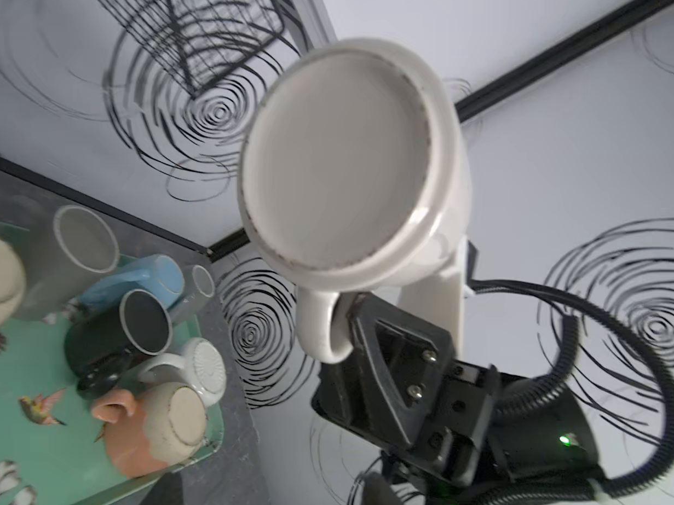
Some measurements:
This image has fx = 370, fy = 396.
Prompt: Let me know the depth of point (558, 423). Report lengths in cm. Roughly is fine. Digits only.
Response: 25

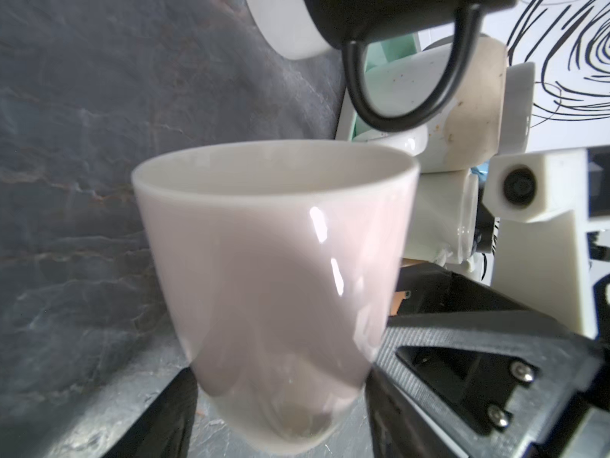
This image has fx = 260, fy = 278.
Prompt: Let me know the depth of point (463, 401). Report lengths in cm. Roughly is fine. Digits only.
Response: 13

